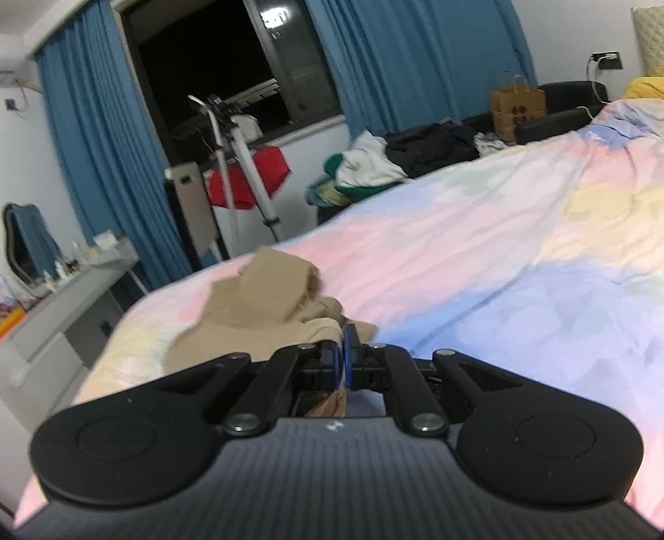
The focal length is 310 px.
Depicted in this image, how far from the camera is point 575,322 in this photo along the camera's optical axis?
0.226 m

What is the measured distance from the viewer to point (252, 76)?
1750 millimetres

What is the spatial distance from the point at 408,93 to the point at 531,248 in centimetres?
152.7

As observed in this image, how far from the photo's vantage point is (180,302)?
1.919 ft

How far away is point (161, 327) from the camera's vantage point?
52.7 centimetres

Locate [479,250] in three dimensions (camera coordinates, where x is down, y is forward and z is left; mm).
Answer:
(-26, 396, -200)

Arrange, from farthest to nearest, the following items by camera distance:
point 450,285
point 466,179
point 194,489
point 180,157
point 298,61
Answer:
point 180,157, point 298,61, point 466,179, point 450,285, point 194,489

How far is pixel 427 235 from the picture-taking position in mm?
479

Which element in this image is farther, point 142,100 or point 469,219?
point 142,100

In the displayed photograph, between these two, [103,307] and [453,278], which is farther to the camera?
[103,307]

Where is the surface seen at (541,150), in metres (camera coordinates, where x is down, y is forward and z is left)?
(-0.285, 0.599, -0.506)

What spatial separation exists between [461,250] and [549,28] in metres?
1.799

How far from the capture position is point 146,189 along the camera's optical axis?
1.727 meters

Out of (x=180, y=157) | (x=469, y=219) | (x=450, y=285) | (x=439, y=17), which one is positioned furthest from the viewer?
(x=180, y=157)

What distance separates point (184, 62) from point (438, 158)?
1811 mm

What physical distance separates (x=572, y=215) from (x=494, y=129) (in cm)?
149.7

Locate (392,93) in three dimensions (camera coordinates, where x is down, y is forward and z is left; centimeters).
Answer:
(-97.1, 151.9, -33.2)

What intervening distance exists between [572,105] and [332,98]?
1.399 m

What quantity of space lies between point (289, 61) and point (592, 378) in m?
2.015

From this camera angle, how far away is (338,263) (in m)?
0.510

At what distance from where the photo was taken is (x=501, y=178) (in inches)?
21.92

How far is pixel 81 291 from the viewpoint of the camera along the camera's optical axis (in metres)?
1.240

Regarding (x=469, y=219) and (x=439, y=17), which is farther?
(x=439, y=17)
